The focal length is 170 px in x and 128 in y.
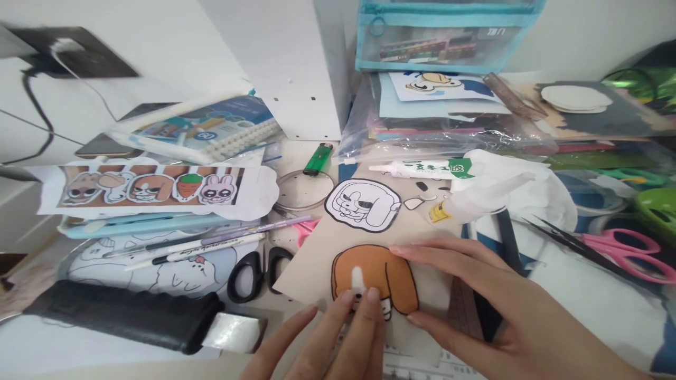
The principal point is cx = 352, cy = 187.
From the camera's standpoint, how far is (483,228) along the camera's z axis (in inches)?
7.31

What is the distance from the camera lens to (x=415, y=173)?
0.615 feet

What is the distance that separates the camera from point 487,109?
19.8 cm

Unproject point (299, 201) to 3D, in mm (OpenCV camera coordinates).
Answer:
(-69, 24, 216)

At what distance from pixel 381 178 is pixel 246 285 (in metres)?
0.204

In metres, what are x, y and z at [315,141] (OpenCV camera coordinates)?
(-0.062, -0.103, 0.279)

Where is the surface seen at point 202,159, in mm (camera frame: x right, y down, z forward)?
(-172, -42, 192)

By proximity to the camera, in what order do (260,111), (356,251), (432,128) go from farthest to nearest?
1. (260,111)
2. (432,128)
3. (356,251)

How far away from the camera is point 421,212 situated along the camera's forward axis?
0.176 metres

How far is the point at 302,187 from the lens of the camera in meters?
0.230

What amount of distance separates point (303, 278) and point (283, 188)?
14.5 cm

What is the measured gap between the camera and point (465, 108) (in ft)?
0.641

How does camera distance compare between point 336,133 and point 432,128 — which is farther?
point 336,133

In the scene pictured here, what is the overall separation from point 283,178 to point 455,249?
8.82 inches

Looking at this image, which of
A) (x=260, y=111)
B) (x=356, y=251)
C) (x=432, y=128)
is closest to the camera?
(x=356, y=251)

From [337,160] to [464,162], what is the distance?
0.149 metres

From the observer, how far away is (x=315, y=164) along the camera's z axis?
234mm

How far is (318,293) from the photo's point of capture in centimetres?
13.4

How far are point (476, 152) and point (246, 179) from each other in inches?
10.82

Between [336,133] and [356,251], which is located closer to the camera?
[356,251]

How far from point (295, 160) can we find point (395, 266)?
224 millimetres

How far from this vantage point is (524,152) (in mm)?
208
